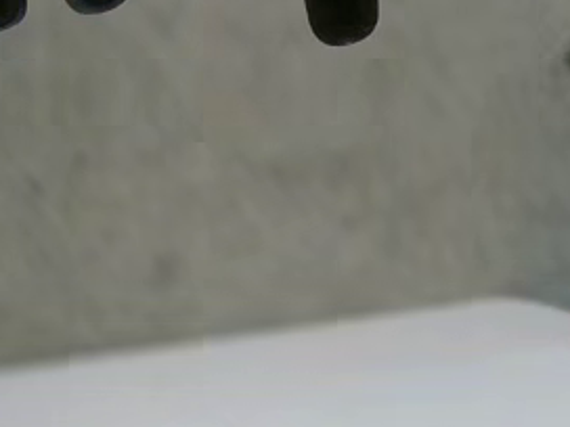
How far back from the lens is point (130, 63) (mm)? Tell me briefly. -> About 699 mm from the camera.
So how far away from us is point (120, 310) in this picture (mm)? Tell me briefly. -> About 725 mm from the camera.
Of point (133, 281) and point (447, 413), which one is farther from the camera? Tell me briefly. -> Point (133, 281) lies farther out.
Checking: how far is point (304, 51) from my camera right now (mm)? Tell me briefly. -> About 778 mm.
